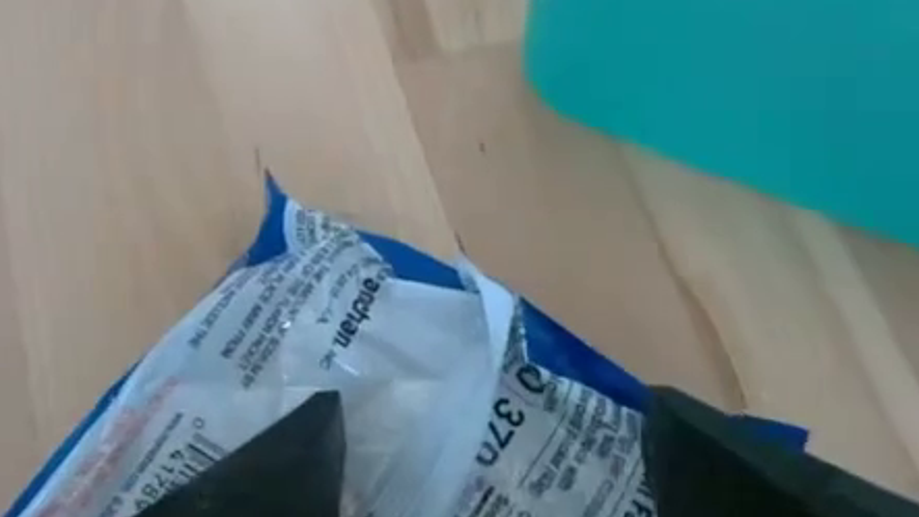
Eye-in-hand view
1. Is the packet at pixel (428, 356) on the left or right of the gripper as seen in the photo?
left
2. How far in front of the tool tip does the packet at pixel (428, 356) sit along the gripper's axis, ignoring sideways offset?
0.7 centimetres
